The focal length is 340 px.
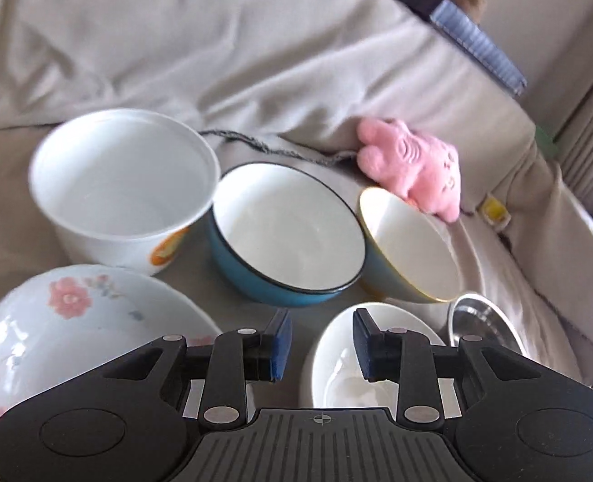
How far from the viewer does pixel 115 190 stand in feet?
0.955

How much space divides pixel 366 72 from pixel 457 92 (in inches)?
8.63

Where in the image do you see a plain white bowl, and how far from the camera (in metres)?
(343, 370), 0.280 metres

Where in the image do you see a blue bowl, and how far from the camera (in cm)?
[286, 232], 33.5 cm

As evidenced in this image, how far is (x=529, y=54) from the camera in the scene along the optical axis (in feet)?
2.512

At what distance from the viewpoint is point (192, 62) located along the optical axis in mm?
370

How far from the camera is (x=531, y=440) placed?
0.144 feet

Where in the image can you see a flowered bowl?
[70,329]

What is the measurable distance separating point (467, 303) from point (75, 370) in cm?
39.1

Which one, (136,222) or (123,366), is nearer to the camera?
(123,366)

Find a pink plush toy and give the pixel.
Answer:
(416, 166)

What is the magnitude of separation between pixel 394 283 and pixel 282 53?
12.58 inches

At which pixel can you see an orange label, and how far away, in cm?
(167,247), 23.0 cm

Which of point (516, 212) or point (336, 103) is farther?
point (516, 212)

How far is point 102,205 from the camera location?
0.276 meters

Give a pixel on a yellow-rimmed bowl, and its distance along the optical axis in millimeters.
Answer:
(411, 248), 405 millimeters

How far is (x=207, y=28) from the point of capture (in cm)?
34.4

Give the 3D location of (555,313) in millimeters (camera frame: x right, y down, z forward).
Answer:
(602, 177, 611)

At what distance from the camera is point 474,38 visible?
442 millimetres

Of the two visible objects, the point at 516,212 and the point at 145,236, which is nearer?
the point at 145,236

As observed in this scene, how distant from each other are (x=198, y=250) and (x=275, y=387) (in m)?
0.137

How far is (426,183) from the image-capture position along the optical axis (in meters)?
0.528

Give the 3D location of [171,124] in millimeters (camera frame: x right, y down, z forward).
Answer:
(-110, -100, 270)
